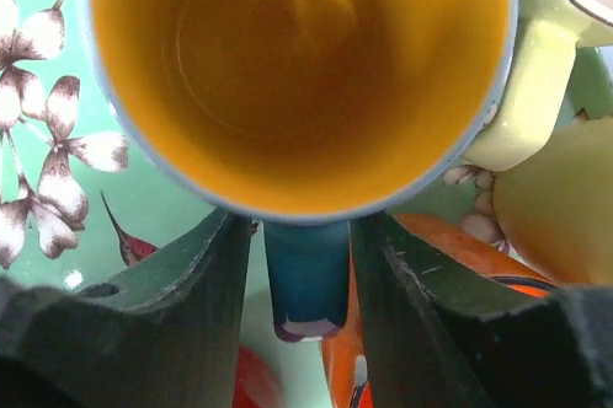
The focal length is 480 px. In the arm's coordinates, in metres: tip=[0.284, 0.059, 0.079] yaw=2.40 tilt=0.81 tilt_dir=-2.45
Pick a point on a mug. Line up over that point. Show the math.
Mug: pixel (307, 58)
Where the gripper would land: (299, 202)
Error right in the image ≈ 0.009 m
Error up in the image ≈ 0.048 m
Image right, in the arm's axes = (cos(yaw), sin(yaw)) = (cos(2.40), sin(2.40)) = (-0.737, 0.675)
Image up, in the arm's axes = (-sin(yaw), cos(yaw)) = (-0.675, -0.737)
Move = error right * image right + error up * image up = 0.009 * (-0.737, 0.675) + 0.048 * (-0.675, -0.737) = (-0.039, -0.029) m
Target = tip + move = (0.284, 0.059) + (-0.039, -0.029) = (0.245, 0.030) m
Length of the move = sqrt((-0.039)^2 + (-0.029)^2) = 0.049 m
Lined up before the move (within 0.02 m)? 0.049 >= 0.02, so no
